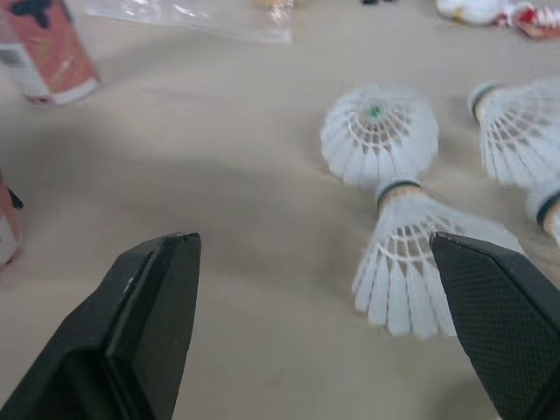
> Is it the spot at x=309, y=199 or the spot at x=77, y=44 that's farther from the camera?
spot at x=77, y=44
> Depth reading at the spot at x=470, y=207, in mm? Digits only.
188
> Guess how far the spot at x=85, y=108 is from the lens. [mm] Digits only.
294
